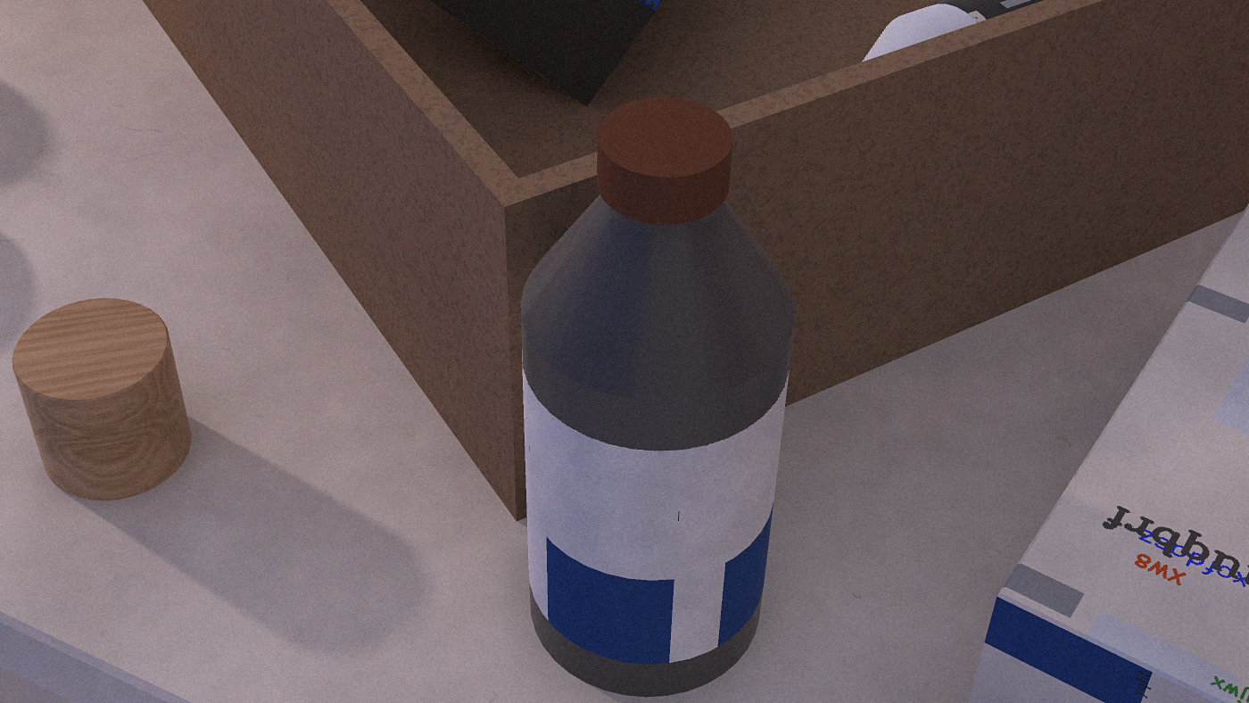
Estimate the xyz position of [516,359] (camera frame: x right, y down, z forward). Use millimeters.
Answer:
(-30, 2, 461)

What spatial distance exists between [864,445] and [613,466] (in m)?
0.15

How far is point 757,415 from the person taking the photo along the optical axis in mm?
400

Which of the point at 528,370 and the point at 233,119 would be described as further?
the point at 233,119

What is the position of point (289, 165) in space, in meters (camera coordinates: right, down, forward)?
(-0.118, -0.066, 0.595)

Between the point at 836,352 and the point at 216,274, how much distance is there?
21.6 centimetres

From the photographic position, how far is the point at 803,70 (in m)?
0.68

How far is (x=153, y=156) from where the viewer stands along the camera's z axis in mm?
634

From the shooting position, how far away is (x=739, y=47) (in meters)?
0.69

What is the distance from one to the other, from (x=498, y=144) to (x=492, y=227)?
20.9cm

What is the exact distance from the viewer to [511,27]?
643mm

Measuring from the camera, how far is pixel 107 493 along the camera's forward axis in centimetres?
50.6

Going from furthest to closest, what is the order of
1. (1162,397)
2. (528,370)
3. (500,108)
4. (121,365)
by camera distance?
(500,108)
(121,365)
(1162,397)
(528,370)

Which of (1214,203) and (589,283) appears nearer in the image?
(589,283)

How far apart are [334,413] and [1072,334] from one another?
24.8 cm

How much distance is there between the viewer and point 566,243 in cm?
39.5

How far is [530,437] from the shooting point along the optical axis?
1.381ft

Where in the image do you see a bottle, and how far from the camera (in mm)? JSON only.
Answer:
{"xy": [653, 412], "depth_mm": 385}
